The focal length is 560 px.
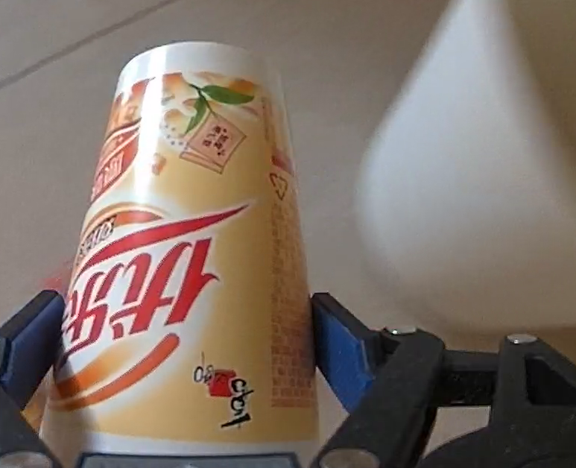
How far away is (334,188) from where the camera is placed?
46.2 cm

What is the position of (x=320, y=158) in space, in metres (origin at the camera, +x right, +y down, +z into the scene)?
(0.028, -0.062, 0.467)

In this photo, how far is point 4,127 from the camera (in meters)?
0.423

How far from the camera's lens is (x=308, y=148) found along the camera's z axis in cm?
46.7

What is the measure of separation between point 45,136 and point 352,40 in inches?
11.33

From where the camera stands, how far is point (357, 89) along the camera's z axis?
1.603 feet

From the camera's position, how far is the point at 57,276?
40.6cm

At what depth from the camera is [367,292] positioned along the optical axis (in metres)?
0.446

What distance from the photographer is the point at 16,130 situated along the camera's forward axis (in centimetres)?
42.5

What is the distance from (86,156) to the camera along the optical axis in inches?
16.99

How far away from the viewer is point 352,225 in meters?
0.457

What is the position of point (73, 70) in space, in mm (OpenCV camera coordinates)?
(-182, -139, 446)

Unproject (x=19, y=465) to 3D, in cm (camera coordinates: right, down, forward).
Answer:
(-3.2, 3.0, 6.1)
